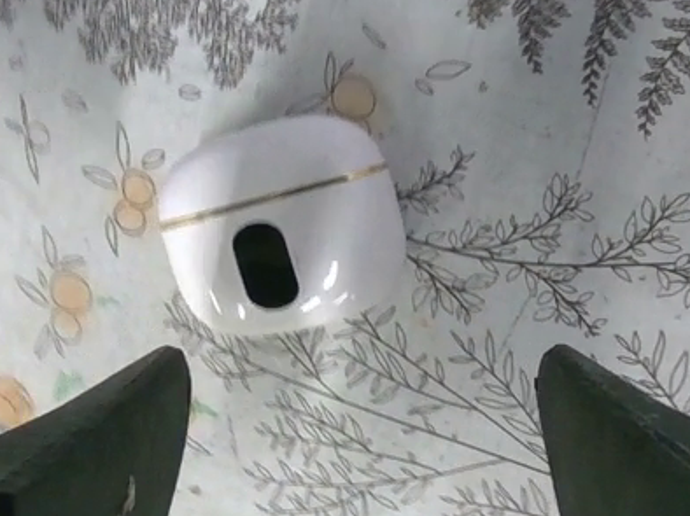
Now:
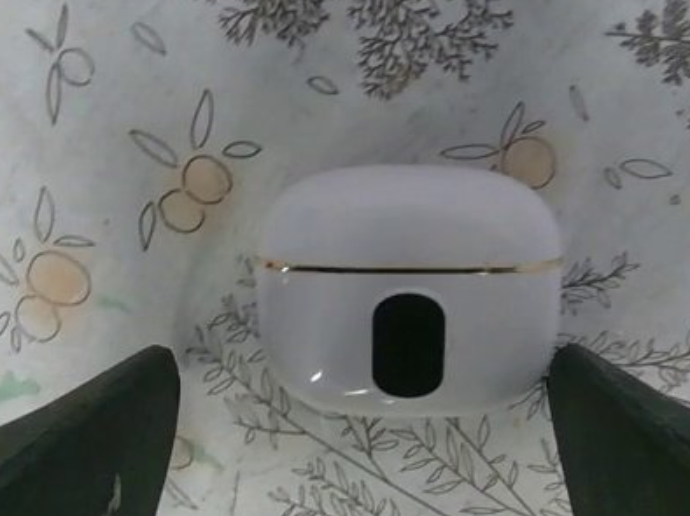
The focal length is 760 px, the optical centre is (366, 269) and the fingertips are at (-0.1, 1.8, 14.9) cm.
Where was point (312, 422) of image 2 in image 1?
[267, 360]
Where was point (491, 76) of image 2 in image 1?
[300, 40]
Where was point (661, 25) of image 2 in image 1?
out of view
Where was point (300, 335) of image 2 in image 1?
[193, 276]
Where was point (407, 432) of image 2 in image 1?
[340, 352]
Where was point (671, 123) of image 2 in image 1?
[454, 24]
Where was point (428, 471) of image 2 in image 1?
[368, 382]
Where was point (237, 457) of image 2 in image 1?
[224, 403]
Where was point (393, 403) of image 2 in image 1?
[276, 315]
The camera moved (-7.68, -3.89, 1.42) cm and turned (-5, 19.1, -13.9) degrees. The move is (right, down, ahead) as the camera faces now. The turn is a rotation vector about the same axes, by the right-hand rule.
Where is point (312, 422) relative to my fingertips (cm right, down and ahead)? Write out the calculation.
Match in image 1: (267, 360)
Lens distortion: small
Without the rotation = (267, 360) rotated by (5, -19.1, 13.9) degrees = (-23, 237)
Parallax in x = -23 - 312 = -335 px
Pixels from centre = -23 - 366 = -389 px
Depth = (focal length * move right - pixels from centre * move ahead) / parallax = (760 * (-7.68) - (-389) * 1.42) / (-335) = (-5836.8 - (-552.38)) / (-335) = -5284.42 / (-335) = 15.8 cm
Right of the camera = (x - centre x) * depth / focal length = (312 - 366) * 15.8 / 760 = -1.1 cm
Down from the camera = (y - centre y) * depth / focal length = (422 - 269) * 15.8 / 760 = 3.2 cm
Offset = (right, down, depth) - fingertips = (-1.1, 3.2, 15.8) - (-0.1, 1.8, 14.9) = (-1.0, 1.4, 0.9) cm
Would closing now pinch that exact spot? maybe
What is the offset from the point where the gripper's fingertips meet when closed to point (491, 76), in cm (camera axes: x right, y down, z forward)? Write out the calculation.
Match in image 1: (300, 40)
Lens distortion: small
Without the rotation = (300, 40) rotated by (5, -19.1, 13.9) degrees = (98, -99)
Parallax in x = 98 - 491 = -393 px
Pixels from centre = 98 - 366 = -268 px
Depth = (focal length * move right - pixels from centre * move ahead) / parallax = (760 * (-7.68) - (-268) * 1.42) / (-393) = (-5836.8 - (-380.56)) / (-393) = -5456.24 / (-393) = 13.9 cm
Right of the camera = (x - centre x) * depth / focal length = (491 - 366) * 13.9 / 760 = 2.3 cm
Down from the camera = (y - centre y) * depth / focal length = (76 - 269) * 13.9 / 760 = -3.5 cm
Offset = (right, down, depth) - fingertips = (2.3, -3.5, 13.9) - (-0.1, 1.8, 14.9) = (2.4, -5.3, -1.0) cm
Would closing now pinch that exact spot? no
